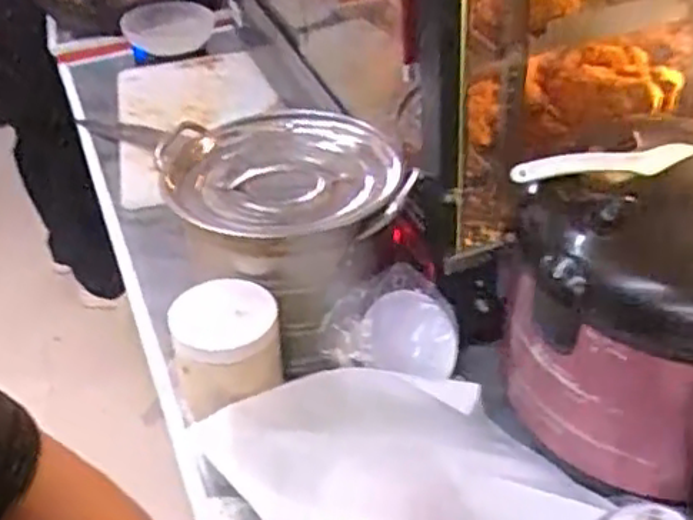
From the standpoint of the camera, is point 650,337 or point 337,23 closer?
point 650,337

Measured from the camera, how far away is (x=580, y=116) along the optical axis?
0.804 meters

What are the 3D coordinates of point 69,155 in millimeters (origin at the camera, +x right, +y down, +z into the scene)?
(-703, -266, 2052)

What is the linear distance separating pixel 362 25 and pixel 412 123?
248mm

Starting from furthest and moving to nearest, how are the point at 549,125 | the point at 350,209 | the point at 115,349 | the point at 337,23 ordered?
the point at 115,349, the point at 337,23, the point at 549,125, the point at 350,209

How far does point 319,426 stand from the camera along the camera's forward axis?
663 mm

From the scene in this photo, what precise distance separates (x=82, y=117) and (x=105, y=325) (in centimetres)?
95.3

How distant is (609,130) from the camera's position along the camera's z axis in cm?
79.9

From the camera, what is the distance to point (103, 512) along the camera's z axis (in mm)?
415

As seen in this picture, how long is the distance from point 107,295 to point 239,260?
1.464 meters

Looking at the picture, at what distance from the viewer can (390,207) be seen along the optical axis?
0.701 meters

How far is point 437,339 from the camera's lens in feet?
2.531

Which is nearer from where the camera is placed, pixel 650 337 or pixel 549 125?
pixel 650 337

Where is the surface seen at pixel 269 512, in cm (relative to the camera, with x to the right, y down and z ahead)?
(-5.5, 18.0, 57.3)

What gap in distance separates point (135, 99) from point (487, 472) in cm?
89.3

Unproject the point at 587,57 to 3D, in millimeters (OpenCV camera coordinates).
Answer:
(243, -203, 801)

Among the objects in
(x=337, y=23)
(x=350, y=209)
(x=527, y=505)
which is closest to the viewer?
(x=527, y=505)

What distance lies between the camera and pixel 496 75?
2.382ft

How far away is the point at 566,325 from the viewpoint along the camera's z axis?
582 mm

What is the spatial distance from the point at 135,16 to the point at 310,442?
3.300 ft

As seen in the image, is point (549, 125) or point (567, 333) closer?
point (567, 333)

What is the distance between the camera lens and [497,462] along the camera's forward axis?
0.675m

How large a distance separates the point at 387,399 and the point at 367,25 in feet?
1.776
